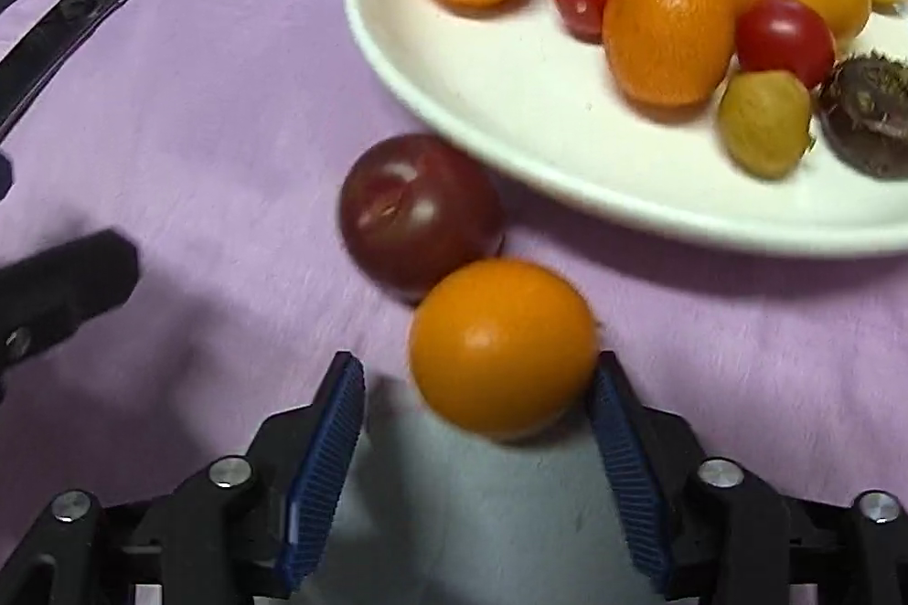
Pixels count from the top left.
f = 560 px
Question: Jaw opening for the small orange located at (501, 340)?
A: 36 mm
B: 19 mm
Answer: A

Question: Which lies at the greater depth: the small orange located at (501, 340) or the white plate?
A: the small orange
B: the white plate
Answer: B

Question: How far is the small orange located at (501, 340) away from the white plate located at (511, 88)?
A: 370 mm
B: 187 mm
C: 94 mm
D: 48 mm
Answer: C

